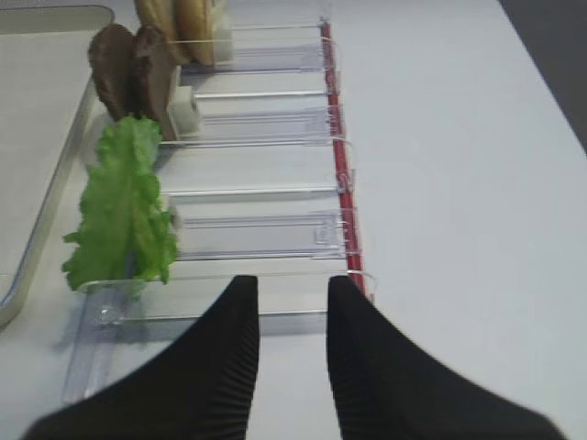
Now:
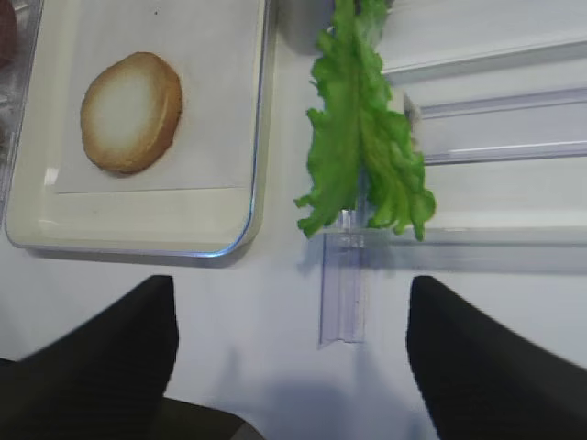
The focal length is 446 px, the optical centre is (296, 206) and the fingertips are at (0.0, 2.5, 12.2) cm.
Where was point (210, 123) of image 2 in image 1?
out of view
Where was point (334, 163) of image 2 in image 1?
[102, 215]
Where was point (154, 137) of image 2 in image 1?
out of view
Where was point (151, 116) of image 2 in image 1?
out of view
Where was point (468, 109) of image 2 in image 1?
[218, 223]
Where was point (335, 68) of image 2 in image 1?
[114, 147]
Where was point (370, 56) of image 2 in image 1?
[142, 154]
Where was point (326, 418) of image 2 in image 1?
out of view
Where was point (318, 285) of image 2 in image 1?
[68, 359]
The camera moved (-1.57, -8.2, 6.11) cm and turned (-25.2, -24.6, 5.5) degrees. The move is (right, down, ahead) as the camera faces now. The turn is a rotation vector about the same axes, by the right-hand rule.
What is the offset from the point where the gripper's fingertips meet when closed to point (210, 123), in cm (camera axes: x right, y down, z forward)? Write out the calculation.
In image 1: out of view, so can't triangulate
Estimated depth ≈ 32.8 cm
Right of the camera = (x - centre x) · depth / focal length = (210 - 296) · 32.8 / 446 = -6.3 cm
Down from the camera = (y - centre y) · depth / focal length = (123 - 206) · 32.8 / 446 = -6.1 cm
Offset = (right, down, depth) - fingertips = (-6.3, -6.1, 32.8) - (0.0, 2.5, 12.2) = (-6.3, -8.6, 20.6) cm
Is that point where the fingertips would close? no
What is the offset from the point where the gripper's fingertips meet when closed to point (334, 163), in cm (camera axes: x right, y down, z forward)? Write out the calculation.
In image 1: (102, 215)
Lens distortion: small
With the camera's turn undone = (102, 215) rotated by (25.2, 24.6, -5.5) degrees = (292, 23)
Disparity in y = 23 - 163 = -140 px
Pixels from centre = 23 - 206 = -183 px
Depth = (focal length · move down - pixels from centre · move ahead) / disparity = (446 · (-8.2) - (-183) · 6.11) / (-140) = (-3657.2 - (-1118.13)) / (-140) = -2539.07 / (-140) = 18.1 cm
Right of the camera = (x - centre x) · depth / focal length = (334 - 296) · 18.1 / 446 = 1.5 cm
Down from the camera = (y - centre y) · depth / focal length = (163 - 206) · 18.1 / 446 = -1.7 cm
Offset = (right, down, depth) - fingertips = (1.5, -1.7, 18.1) - (0.0, 2.5, 12.2) = (1.5, -4.2, 5.9) cm
Is that point where the fingertips would close? no
